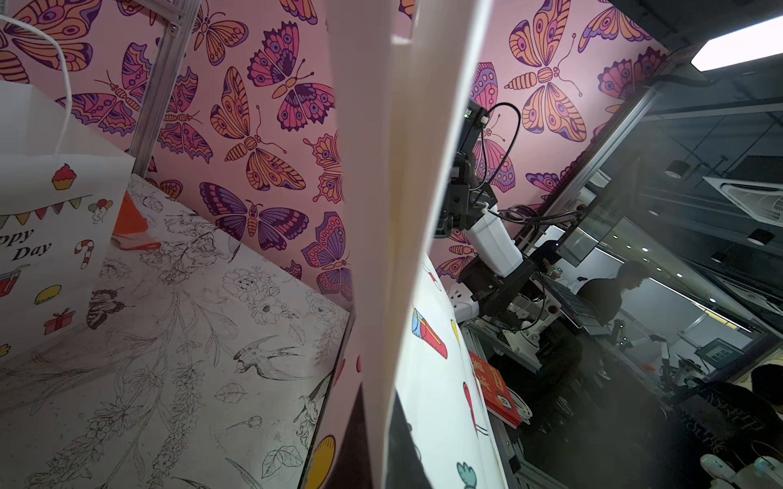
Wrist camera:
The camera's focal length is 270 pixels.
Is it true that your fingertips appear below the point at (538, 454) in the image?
no

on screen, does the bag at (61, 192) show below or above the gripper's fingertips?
above

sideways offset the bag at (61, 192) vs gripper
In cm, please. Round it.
left 32

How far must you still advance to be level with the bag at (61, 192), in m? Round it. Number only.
0.21

